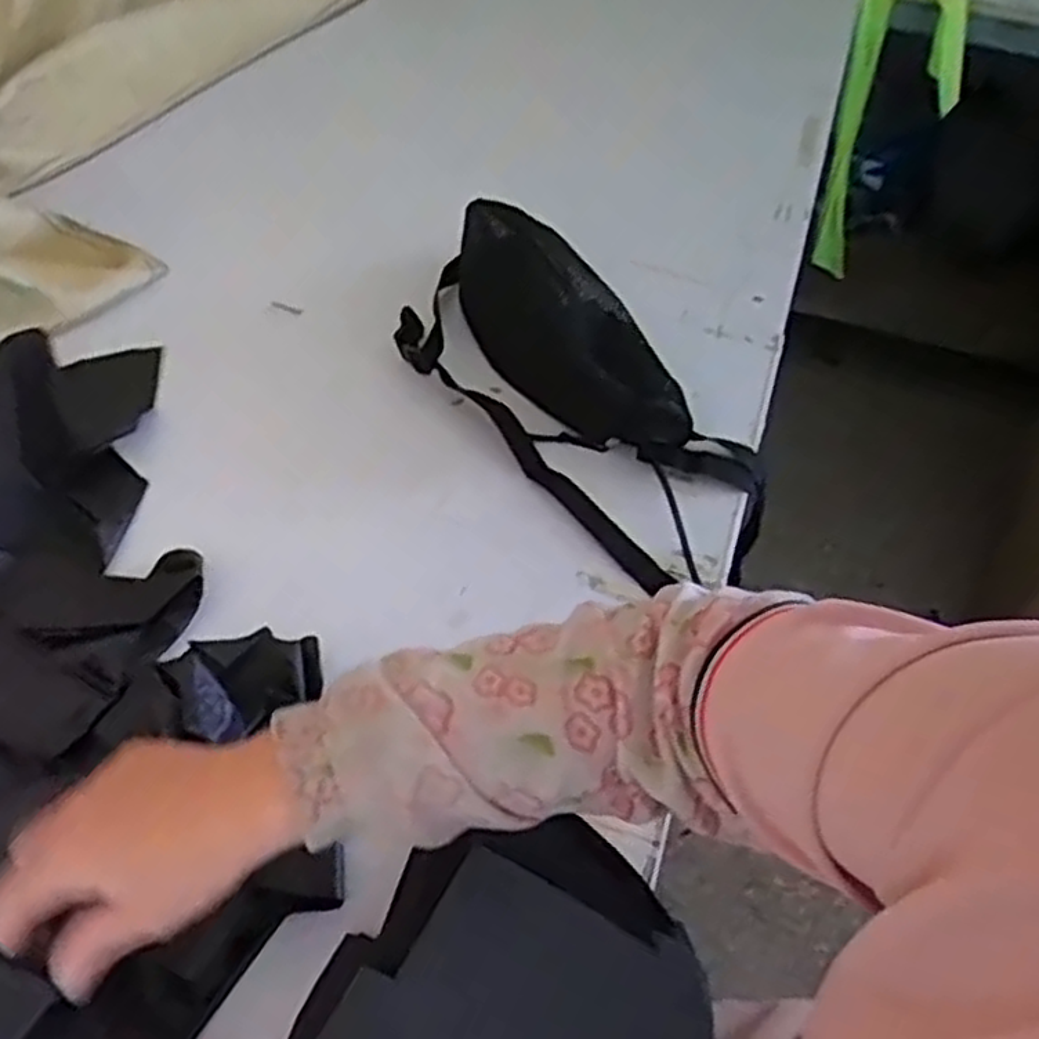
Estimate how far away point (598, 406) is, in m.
0.70
